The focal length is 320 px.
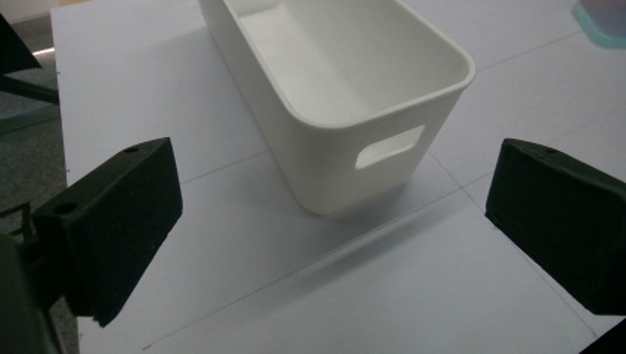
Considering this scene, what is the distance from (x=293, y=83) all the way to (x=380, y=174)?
137 mm

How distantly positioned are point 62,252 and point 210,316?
0.14 meters

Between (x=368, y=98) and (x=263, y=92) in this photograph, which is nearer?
(x=263, y=92)

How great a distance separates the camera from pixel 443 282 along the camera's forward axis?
0.19 metres

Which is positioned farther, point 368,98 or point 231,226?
point 368,98

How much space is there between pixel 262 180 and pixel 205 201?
4.1 cm

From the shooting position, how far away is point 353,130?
0.14 m

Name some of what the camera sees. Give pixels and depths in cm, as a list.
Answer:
- white bin (332, 155): 14.8 cm

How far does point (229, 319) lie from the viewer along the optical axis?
17.8 cm

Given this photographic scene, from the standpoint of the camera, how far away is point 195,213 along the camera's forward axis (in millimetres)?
215

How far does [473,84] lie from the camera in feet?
0.94

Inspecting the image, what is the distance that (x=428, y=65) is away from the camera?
0.597 feet

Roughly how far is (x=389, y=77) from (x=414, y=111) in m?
0.09

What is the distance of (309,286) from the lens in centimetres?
18.9

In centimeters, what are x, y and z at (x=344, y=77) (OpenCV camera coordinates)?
(2.8, -8.8, 28.2)

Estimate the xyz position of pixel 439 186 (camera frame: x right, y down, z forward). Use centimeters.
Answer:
(9.0, 0.7, 22.8)

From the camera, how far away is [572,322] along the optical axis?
0.586 ft

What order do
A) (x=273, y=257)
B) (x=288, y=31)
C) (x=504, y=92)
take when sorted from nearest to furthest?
(x=273, y=257)
(x=504, y=92)
(x=288, y=31)
